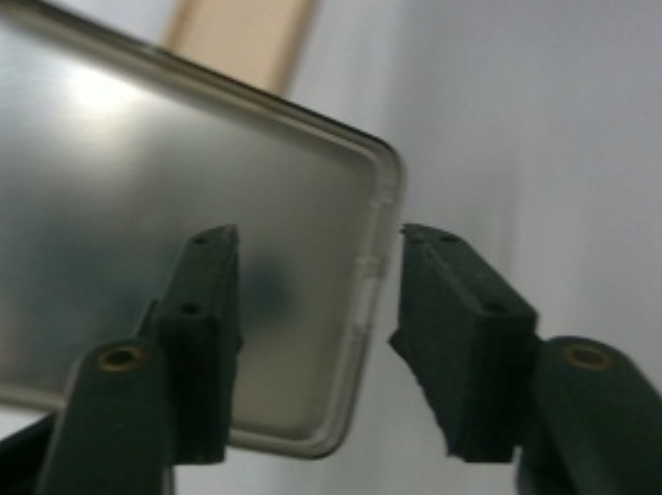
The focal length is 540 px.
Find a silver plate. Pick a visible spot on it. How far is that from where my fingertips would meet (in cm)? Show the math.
Where the fingertips would meet: pixel (321, 267), depth ~ 11.4 cm
Silver plate: pixel (95, 150), depth ~ 11.9 cm
Forward = object depth - fingertip depth = 11.9 - 11.4 = 0.5 cm
Right of the fingertips ~ -4.9 cm
Down from the fingertips ~ -2.5 cm
Total distance = sqrt(forward**2 + right**2 + down**2) = sqrt(0.5**2 + (-4.9)**2 + (-2.5)**2) = 5.5 cm
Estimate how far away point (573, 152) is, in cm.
17.8
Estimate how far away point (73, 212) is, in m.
0.120
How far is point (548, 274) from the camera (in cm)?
17.0
